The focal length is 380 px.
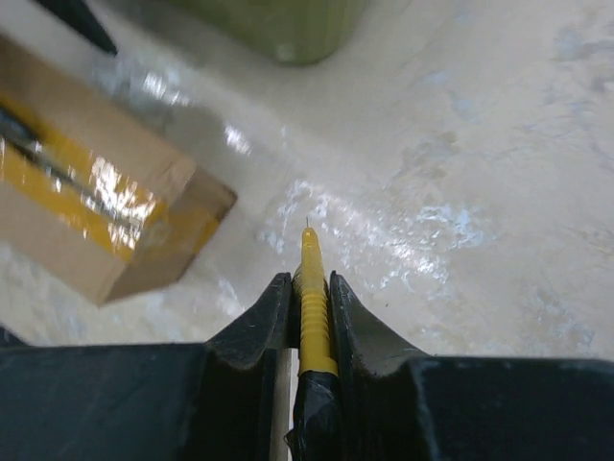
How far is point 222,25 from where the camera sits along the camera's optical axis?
0.343 meters

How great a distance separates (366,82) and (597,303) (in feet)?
1.050

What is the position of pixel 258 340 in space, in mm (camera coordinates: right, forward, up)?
(-12, 84, -23)

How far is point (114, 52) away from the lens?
0.258 meters

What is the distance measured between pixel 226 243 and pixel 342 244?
4.59 inches

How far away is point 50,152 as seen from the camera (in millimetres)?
240

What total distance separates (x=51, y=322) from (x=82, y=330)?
3.4 cm

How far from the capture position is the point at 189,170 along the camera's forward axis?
24.5cm

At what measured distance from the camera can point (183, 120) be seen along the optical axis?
0.383 m

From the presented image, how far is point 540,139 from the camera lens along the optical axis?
1.232 ft

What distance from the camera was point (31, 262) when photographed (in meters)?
0.382

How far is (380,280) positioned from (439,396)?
0.351m

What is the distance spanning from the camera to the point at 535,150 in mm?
376

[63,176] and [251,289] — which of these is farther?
[251,289]

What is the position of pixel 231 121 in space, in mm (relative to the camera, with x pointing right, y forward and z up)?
(-84, 382, 116)

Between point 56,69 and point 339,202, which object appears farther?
point 339,202

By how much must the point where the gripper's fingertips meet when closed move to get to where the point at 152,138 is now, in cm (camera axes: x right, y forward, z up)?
(-10.3, 9.3, 8.1)

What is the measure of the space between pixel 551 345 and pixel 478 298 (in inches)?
3.41

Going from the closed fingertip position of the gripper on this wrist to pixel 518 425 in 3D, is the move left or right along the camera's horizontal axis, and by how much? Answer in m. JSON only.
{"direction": "right", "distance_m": 0.018}

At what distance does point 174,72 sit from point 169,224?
20.3 cm

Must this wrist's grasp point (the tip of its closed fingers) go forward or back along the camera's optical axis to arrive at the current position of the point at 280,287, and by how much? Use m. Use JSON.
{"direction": "back", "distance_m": 0.021}

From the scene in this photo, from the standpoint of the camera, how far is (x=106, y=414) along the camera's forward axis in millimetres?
30

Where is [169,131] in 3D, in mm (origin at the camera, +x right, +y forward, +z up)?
(-148, 383, 107)

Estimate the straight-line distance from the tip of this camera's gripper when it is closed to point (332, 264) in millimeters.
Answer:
229

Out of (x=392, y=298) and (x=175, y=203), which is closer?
(x=175, y=203)
